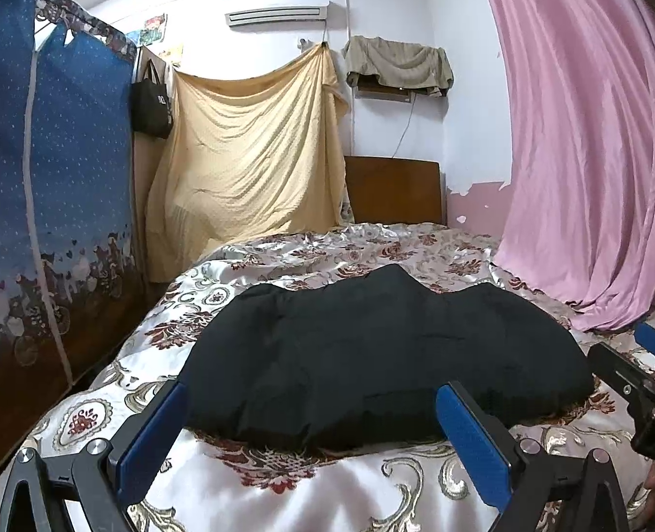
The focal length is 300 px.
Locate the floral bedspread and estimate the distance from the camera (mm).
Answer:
(279, 508), 135 mm

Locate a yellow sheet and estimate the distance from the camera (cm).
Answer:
[250,155], 166.6 cm

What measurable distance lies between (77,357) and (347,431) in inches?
40.19

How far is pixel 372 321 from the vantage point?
0.255m

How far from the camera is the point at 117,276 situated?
102.1cm

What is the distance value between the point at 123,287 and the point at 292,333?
1173mm

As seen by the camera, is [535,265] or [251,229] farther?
[251,229]

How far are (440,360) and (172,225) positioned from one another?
5.081 ft

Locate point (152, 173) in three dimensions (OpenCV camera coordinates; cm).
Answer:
(-100.7, -56.5, 146.8)

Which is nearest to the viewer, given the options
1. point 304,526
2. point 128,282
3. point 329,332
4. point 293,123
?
point 304,526

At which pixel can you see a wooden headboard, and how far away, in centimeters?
[393,189], 202.0 centimeters

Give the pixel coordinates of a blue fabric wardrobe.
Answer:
(23, 213)

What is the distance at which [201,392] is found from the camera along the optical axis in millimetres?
183

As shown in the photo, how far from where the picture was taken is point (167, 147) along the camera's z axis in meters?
1.492

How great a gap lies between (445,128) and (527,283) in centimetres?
165.1

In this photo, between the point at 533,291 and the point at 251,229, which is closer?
the point at 533,291

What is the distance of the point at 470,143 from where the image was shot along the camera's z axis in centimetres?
168.3

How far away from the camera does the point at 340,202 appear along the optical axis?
77.80 inches

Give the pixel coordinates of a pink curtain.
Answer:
[603,145]

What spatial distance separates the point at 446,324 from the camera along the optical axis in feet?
0.835

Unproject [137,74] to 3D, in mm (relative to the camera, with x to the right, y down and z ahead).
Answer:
(-1042, -1129, 1174)

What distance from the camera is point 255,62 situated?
1.816 m

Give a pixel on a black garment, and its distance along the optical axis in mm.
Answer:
(381, 353), 217 mm
